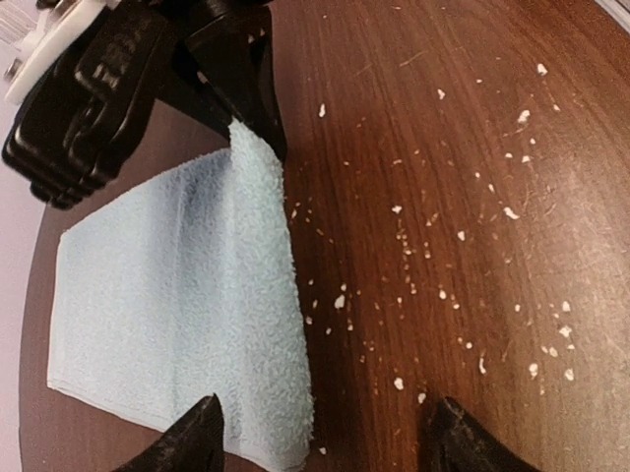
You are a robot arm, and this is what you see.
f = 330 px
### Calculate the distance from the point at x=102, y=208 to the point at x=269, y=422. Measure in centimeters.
~24.8cm.

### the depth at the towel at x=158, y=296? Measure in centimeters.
~17.8cm.

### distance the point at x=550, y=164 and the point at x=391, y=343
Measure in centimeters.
~9.5cm.

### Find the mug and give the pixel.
Not visible.

